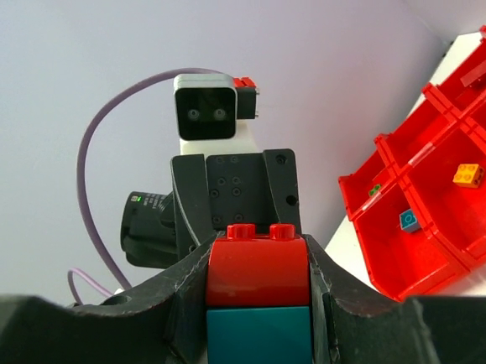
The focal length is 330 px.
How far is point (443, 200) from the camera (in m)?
0.535
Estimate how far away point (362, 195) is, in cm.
67.6
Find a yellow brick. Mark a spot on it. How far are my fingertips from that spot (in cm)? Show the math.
Where the fingertips would meet: at (263, 240), depth ≈ 14.9 cm
Yellow brick: at (468, 175), depth ≈ 49.2 cm
Ahead = object depth - fingertip depth = 49.2 - 14.9 = 34.3 cm
Right of the fingertips ≈ 29.6 cm
Down from the fingertips ≈ -5.5 cm
Distance = sqrt(ahead^2 + right^2 + down^2) = sqrt(34.3^2 + 29.6^2 + (-5.5)^2) = 45.6 cm
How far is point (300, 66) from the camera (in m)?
0.678
